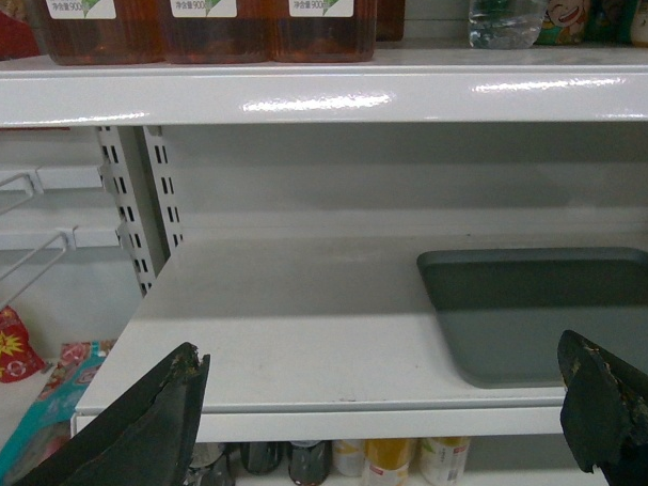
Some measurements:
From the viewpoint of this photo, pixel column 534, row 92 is 9.7 inches away.
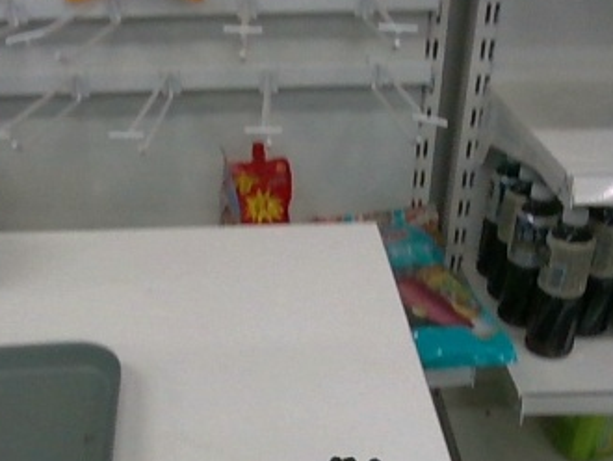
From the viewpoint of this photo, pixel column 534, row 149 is 34.9 inches away.
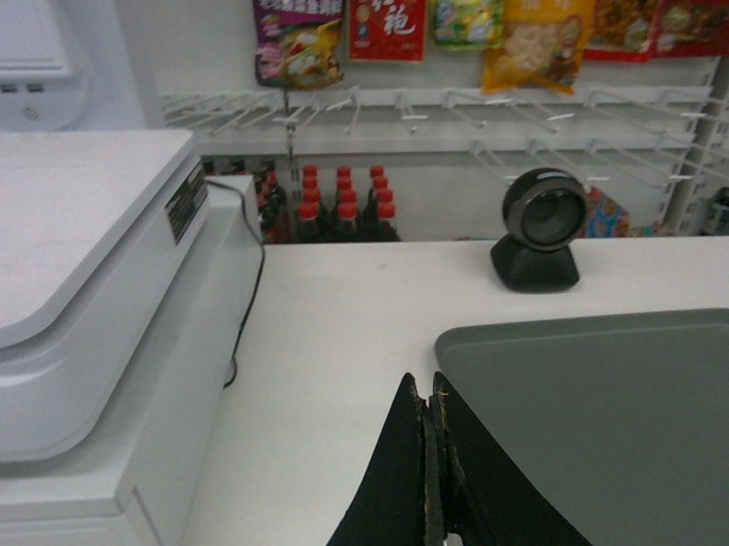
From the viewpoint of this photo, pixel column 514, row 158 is 41.6 inches away.
